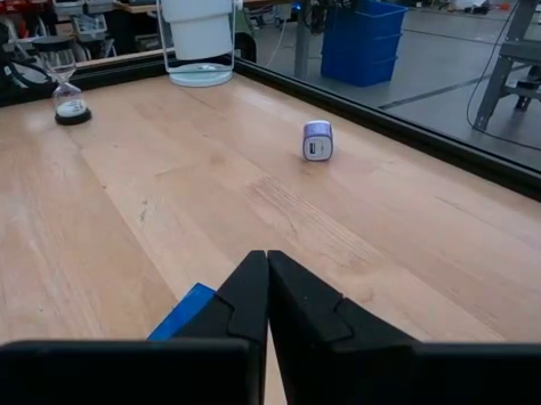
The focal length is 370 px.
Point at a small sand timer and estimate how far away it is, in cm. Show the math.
Location: (53, 47)
Edge pixels: (51, 37), (73, 123)
Apparent size = √((73 − 51)² + (123 − 37)²) = 89 px
True size ≈ 10.2 cm
Distance from the camera = focal length × true size / apparent size = 370 × 10.2 / 89 = 42.4 cm
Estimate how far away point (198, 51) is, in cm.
56.9
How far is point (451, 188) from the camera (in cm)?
33.0
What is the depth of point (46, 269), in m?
0.261
